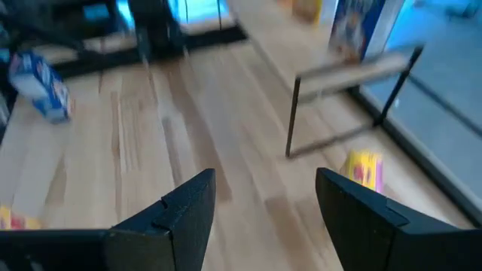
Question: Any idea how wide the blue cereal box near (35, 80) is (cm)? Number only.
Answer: 7.8

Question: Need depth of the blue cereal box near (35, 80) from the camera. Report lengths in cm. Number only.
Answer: 44.7

